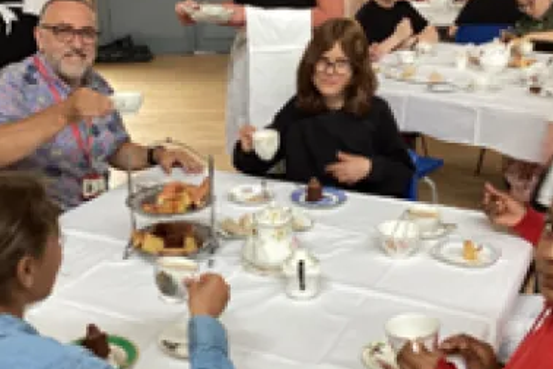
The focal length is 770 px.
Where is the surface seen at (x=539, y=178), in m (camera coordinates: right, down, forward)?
(1.10, -0.02, 3.28)

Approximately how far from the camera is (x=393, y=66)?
4.03m

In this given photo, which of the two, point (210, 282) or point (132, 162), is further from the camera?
point (132, 162)

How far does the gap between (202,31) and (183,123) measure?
9.58 feet

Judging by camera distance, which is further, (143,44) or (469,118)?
(143,44)

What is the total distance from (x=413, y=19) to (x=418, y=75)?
2.73 feet

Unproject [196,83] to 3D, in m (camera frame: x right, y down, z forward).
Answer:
(-0.76, -0.95, 7.19)

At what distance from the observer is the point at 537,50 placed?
4899mm

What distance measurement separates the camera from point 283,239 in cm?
180

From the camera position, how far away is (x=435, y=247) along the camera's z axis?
193cm

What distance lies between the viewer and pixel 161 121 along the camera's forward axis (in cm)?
593

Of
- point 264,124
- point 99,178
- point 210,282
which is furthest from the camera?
point 264,124

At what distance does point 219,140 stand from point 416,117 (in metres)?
2.08

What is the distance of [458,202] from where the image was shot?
14.3ft

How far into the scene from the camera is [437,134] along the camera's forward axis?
354 cm

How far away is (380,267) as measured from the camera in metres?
1.83

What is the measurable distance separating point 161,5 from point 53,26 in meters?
6.23

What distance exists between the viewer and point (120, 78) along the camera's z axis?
7458 mm

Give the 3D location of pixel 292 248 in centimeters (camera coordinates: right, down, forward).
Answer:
(4, 15, 183)

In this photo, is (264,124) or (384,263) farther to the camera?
(264,124)

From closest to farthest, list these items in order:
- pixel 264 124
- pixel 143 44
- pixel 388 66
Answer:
pixel 264 124
pixel 388 66
pixel 143 44

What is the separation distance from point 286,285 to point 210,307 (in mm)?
360

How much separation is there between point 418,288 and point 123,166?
1168 millimetres
